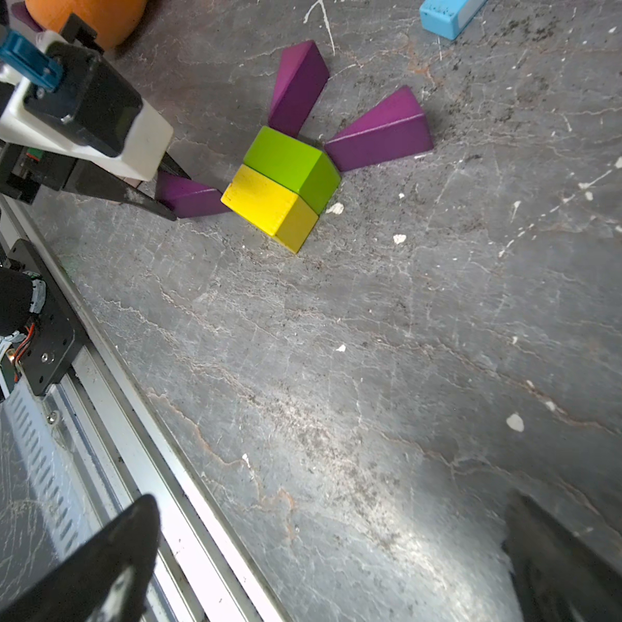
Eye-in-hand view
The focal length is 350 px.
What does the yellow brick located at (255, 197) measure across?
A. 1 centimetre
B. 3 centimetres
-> B
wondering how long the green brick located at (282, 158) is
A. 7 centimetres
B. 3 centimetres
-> A
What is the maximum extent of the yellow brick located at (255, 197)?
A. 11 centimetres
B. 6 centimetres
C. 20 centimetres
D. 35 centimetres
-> B
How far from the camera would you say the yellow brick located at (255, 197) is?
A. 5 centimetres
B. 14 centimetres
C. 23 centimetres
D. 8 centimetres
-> C
